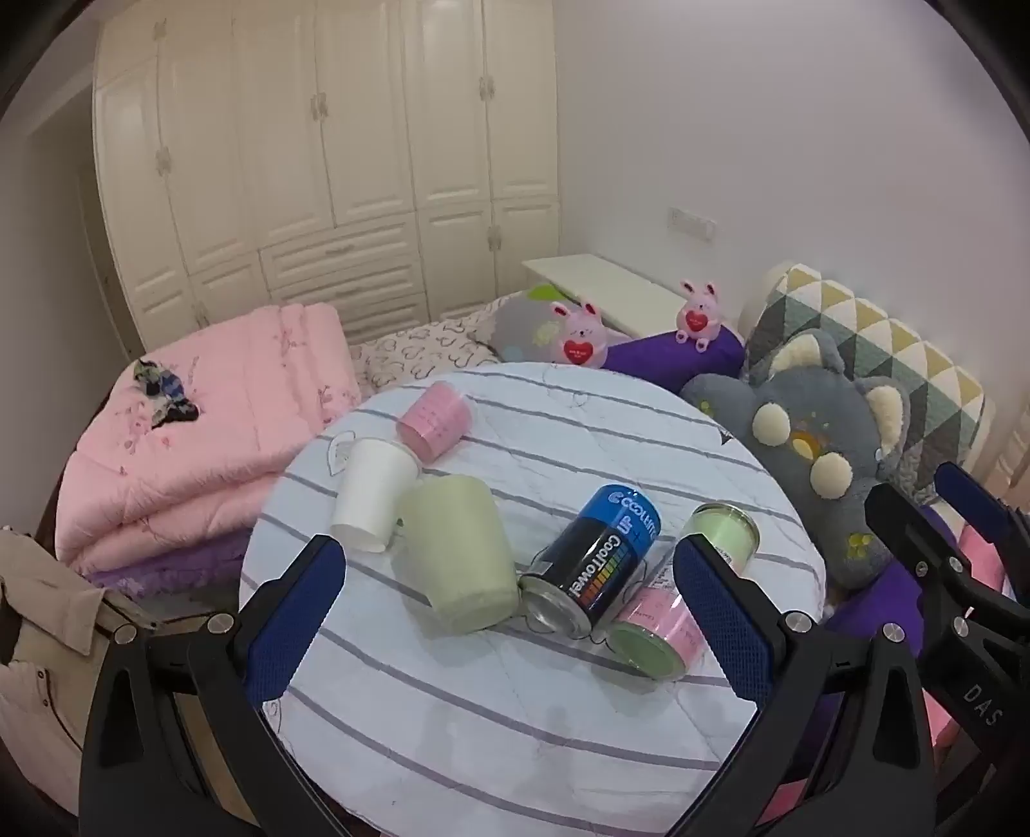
- The white cup at x=380, y=469 from the pink cup at x=438, y=420, distance? Tell me briefly.
- It comes to 91 millimeters.
- Before I do anything, I need to know how wide the pale green cup at x=459, y=550 is. Tell me briefly.
- Maybe 70 millimeters.
- Given the pale green cup at x=459, y=550 and the white cup at x=380, y=469, return the one farther from the camera. Tell me briefly.
- The white cup is farther.
- Tell me how far into the scene the pink cup at x=438, y=420 sits, measured from the camera. Tell me briefly.
- The depth is 398 millimeters.
